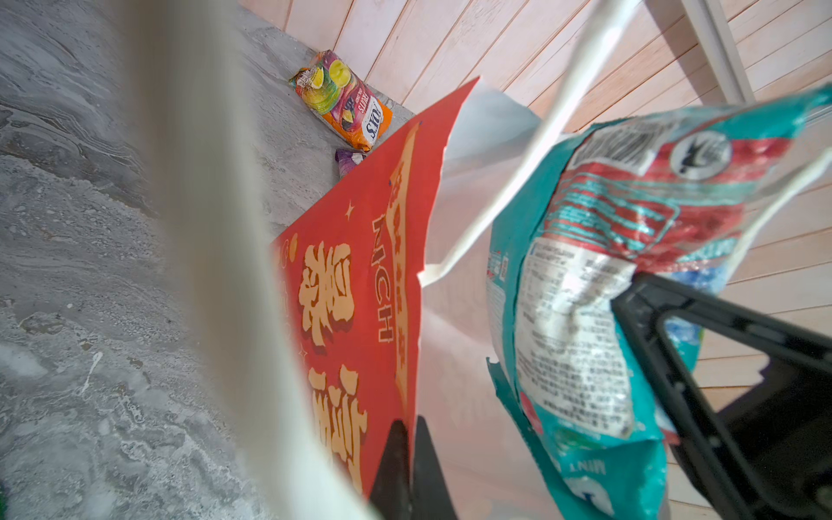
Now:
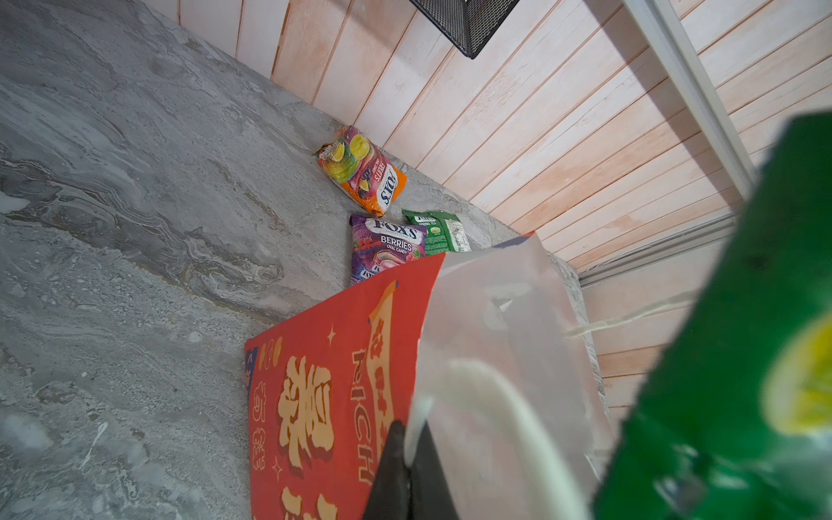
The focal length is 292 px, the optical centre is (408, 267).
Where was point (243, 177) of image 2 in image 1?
[216, 107]
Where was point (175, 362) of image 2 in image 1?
[166, 294]
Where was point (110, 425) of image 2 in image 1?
[105, 354]
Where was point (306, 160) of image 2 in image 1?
[283, 92]
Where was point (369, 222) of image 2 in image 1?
[356, 157]
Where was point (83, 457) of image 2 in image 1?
[81, 385]
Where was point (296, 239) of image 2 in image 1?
[280, 174]
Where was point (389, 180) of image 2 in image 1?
[374, 112]
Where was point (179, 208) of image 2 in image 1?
[149, 138]
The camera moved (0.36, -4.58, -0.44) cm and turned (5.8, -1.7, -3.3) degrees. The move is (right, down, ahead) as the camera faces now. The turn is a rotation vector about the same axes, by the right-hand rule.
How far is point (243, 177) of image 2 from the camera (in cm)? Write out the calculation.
In image 1: (216, 107)
Lens distortion: small, but non-square pixels can throw off triangulation
Estimated depth ≈ 37.8 cm
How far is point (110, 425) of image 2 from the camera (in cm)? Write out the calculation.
In image 1: (105, 354)
Lens distortion: small, but non-square pixels can throw off triangulation
Estimated depth ≈ 23.9 cm
